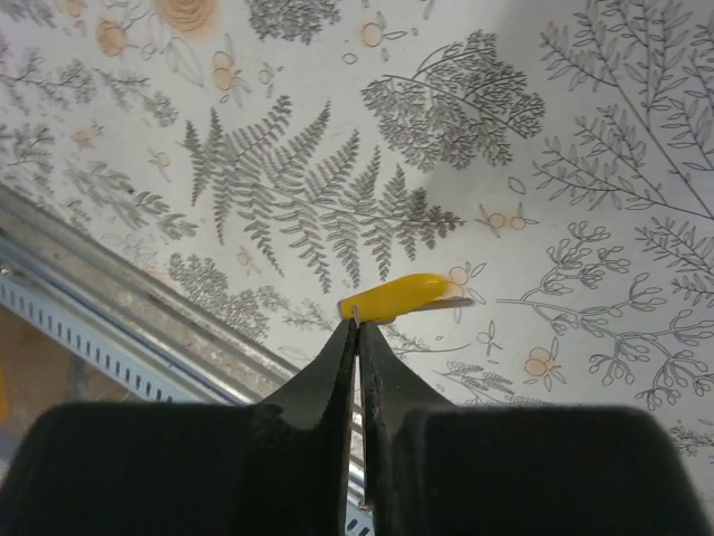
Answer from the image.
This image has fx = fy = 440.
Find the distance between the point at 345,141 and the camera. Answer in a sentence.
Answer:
It's about 8 inches away.
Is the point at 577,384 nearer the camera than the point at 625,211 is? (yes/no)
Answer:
No.
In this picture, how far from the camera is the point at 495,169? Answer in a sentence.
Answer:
I'd estimate 7 inches.
